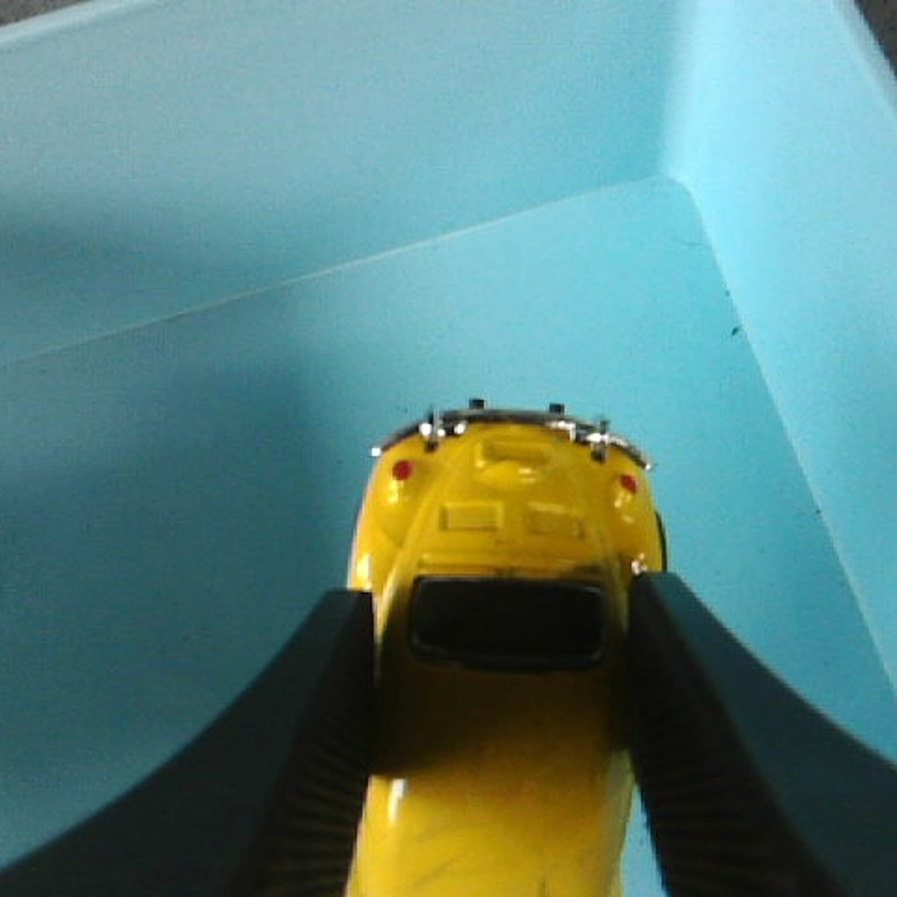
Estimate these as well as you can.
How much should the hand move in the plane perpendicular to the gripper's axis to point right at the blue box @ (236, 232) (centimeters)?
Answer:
Left by 7.4 centimetres, up by 3.0 centimetres
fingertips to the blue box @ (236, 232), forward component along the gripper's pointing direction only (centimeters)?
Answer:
Roughly 15.0 centimetres
